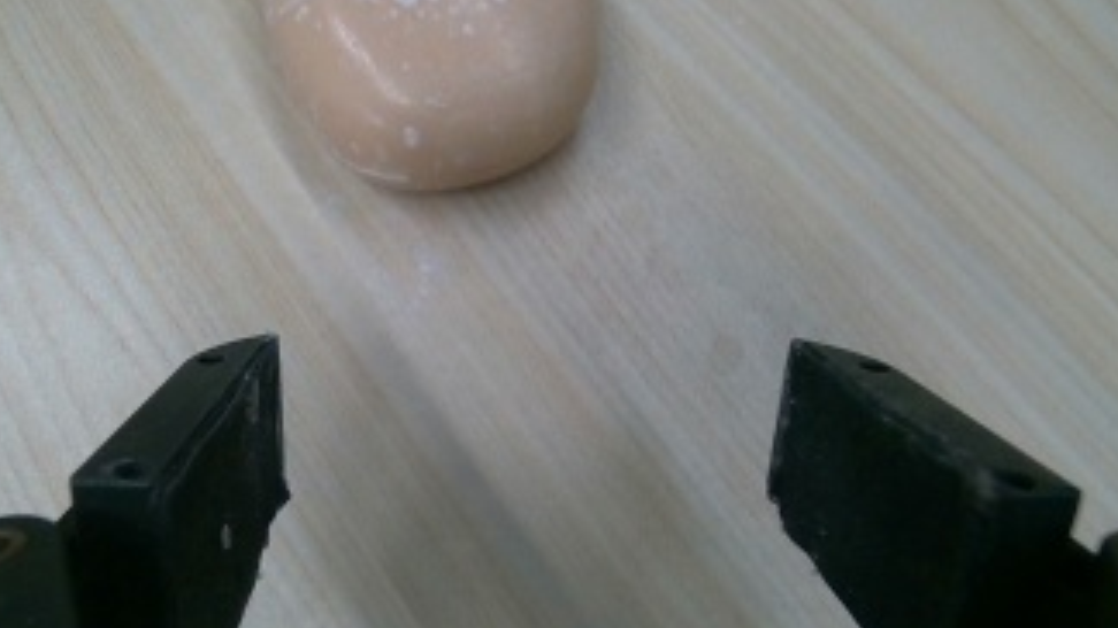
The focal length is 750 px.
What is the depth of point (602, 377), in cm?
13.3
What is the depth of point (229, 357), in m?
0.086
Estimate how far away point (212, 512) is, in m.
0.073
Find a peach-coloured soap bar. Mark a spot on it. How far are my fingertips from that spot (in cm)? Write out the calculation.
Where the fingertips would meet: at (513, 371), depth ≈ 11.2 cm
Peach-coloured soap bar: at (426, 8), depth ≈ 11.9 cm
Forward = object depth - fingertip depth = 11.9 - 11.2 = 0.7 cm
Right of the fingertips ≈ -1.3 cm
Down from the fingertips ≈ -5.7 cm
Distance = √(forward² + right² + down²) = √(0.7² + (-1.3)² + (-5.7)²) = 5.9 cm
